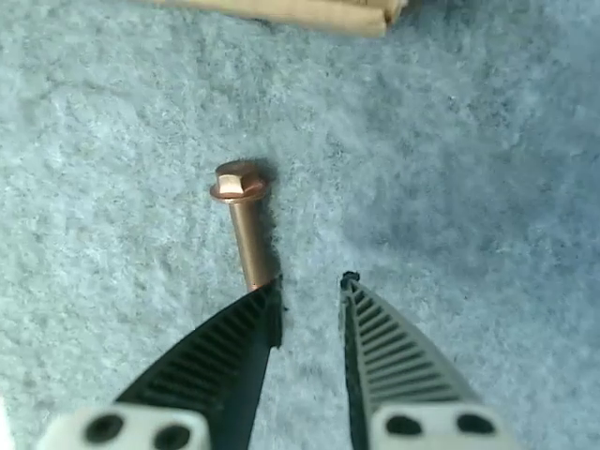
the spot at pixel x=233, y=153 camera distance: 147 mm.
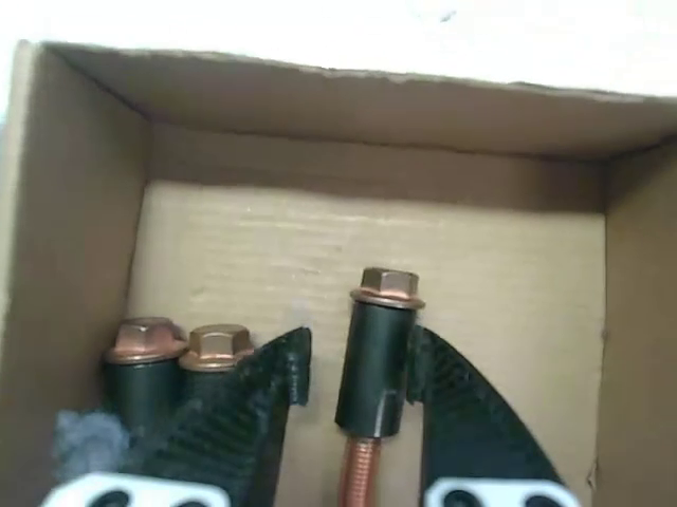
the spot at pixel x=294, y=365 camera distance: 112 mm.
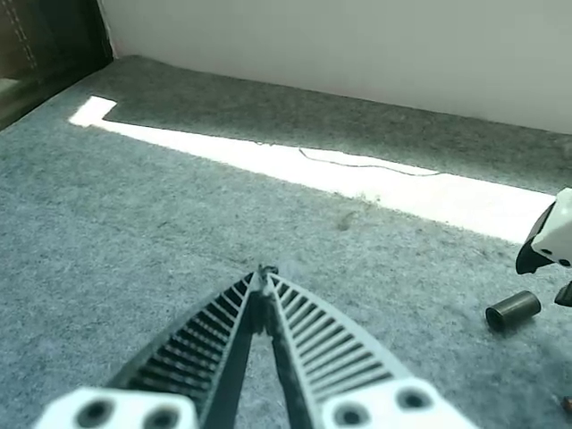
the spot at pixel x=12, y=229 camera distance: 369 mm.
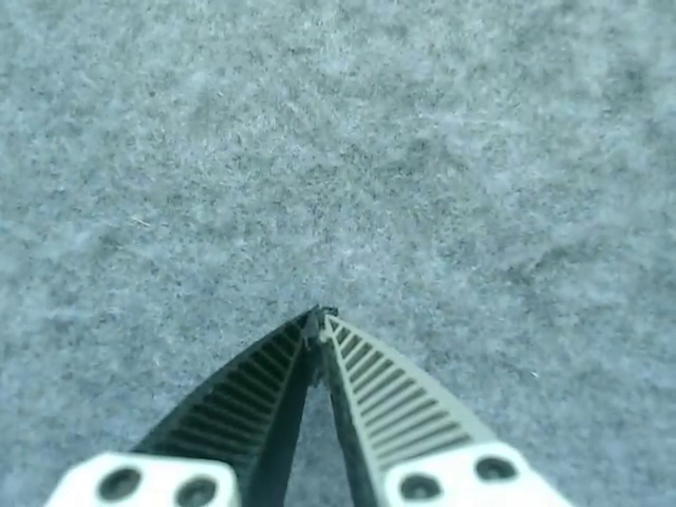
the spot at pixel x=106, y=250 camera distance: 141 mm.
